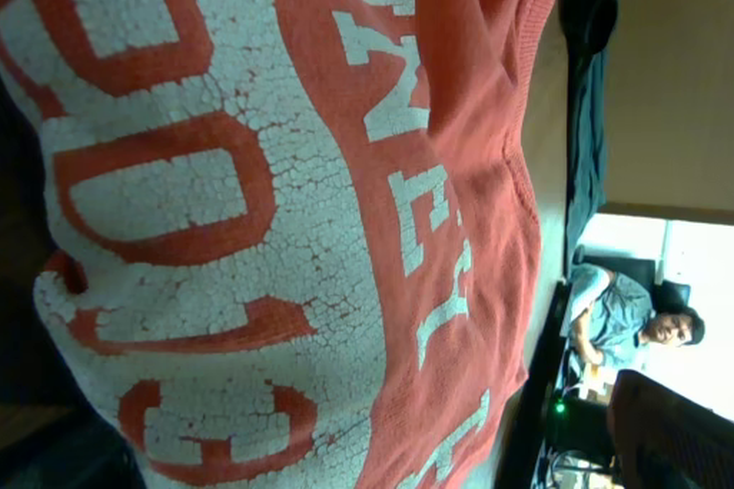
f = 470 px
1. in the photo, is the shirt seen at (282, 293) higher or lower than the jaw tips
The shirt seen at (282, 293) is higher in the photo.
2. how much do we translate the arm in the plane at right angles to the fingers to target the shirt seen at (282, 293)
Just 0.02 m left and 0.03 m up.
